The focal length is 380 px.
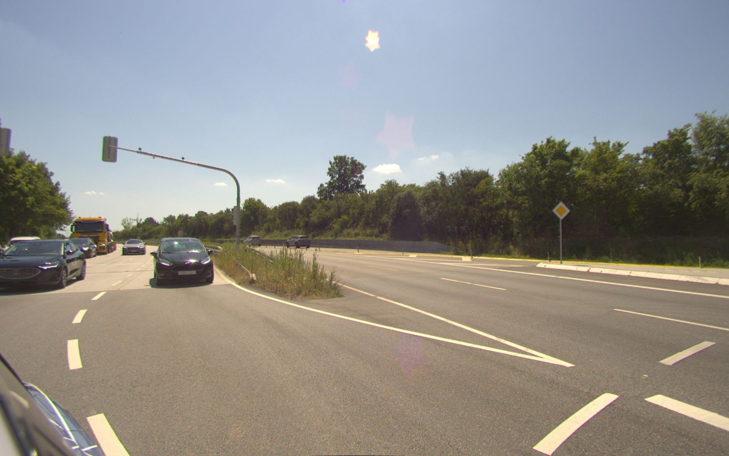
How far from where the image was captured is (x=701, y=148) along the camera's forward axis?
89.7 feet

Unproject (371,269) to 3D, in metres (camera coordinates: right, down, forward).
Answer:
(0.54, 1.86, 16.92)

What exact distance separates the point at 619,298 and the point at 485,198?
2936cm

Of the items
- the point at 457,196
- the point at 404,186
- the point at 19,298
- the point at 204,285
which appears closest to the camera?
the point at 19,298

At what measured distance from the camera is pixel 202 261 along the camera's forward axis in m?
13.1

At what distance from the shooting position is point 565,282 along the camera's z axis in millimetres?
11565

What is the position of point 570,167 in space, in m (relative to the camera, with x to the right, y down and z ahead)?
(18.96, -5.13, 33.92)

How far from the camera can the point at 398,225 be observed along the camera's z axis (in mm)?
40345

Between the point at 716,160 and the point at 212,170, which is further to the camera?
the point at 716,160

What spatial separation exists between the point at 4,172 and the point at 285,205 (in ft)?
132

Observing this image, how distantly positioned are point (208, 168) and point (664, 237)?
31.7 metres

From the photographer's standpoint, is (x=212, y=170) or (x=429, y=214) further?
(x=429, y=214)

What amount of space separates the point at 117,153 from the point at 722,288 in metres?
25.1

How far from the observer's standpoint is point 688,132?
2791cm

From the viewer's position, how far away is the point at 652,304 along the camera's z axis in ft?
25.6

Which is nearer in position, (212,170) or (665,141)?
(212,170)

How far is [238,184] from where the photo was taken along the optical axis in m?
22.2

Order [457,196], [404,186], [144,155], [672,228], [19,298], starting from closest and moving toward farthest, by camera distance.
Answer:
1. [19,298]
2. [144,155]
3. [672,228]
4. [457,196]
5. [404,186]

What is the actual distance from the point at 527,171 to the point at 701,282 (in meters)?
21.4

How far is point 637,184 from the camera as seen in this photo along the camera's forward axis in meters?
28.0

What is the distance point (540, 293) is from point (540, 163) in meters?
26.7

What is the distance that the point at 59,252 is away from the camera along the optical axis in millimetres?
12742

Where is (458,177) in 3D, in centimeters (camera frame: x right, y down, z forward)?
(929, -445, 3528)
